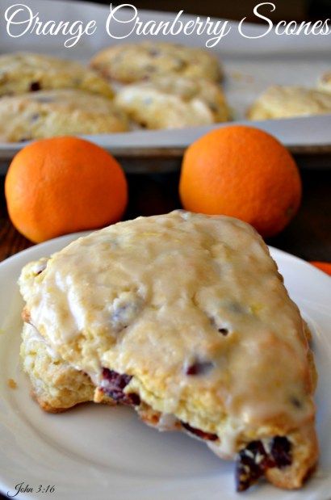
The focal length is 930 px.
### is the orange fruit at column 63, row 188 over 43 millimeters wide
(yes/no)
Yes

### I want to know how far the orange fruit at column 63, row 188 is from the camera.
I'd estimate 459 millimeters.

